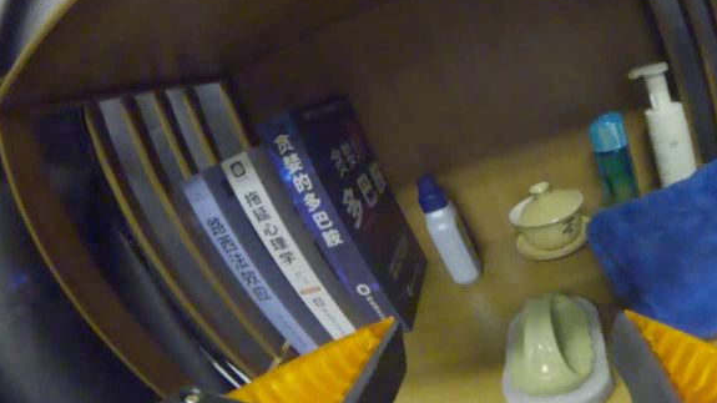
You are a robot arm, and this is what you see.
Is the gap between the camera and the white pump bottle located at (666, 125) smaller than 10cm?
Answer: nope
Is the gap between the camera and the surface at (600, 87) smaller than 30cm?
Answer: nope
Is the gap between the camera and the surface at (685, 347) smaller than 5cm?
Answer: nope
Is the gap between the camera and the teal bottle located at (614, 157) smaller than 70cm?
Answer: yep
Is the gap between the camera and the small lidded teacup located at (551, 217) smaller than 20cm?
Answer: nope
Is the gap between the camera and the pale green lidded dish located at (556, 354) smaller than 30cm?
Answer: yep
